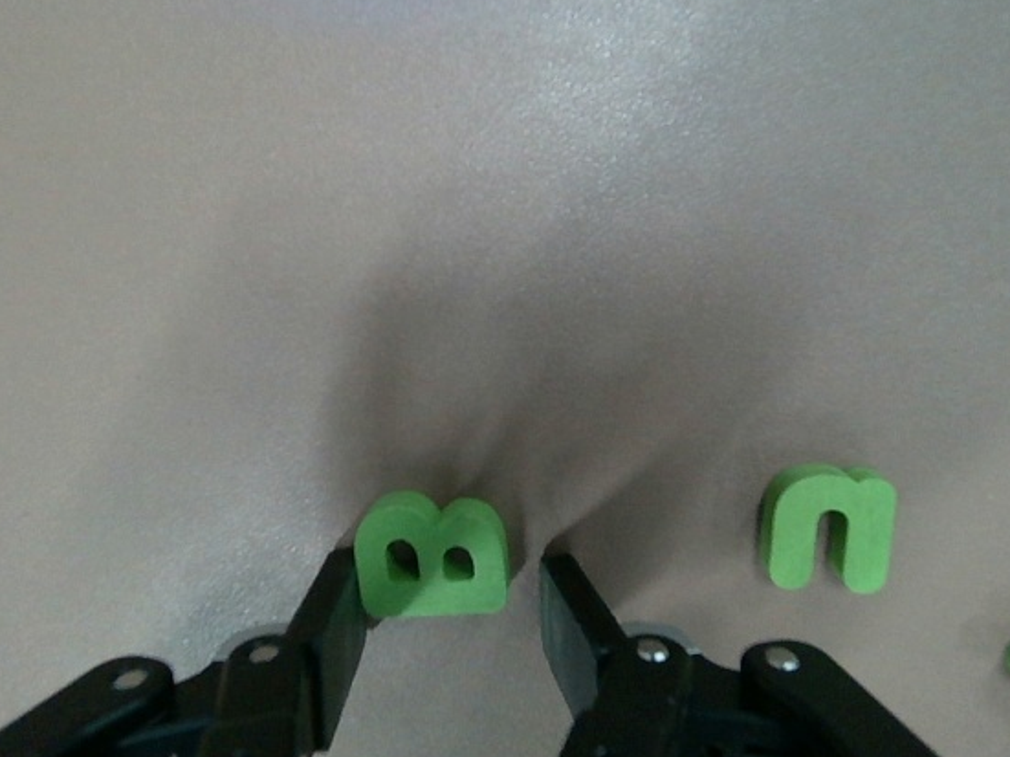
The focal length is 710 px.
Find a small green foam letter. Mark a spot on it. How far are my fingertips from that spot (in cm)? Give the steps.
Where the fingertips would meet: pixel (455, 583), depth ≈ 16.4 cm
Small green foam letter: pixel (858, 501), depth ≈ 13.8 cm
Forward = object depth − fingertip depth = 13.8 − 16.4 = -2.6 cm
Right of the fingertips ≈ 8.1 cm
Down from the fingertips ≈ -2.5 cm
Straight-line distance = √(forward² + right² + down²) = √((-2.6)² + 8.1² + (-2.5)²) = 8.9 cm
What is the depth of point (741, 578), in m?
0.15
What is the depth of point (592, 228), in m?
0.14
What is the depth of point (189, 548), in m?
0.16
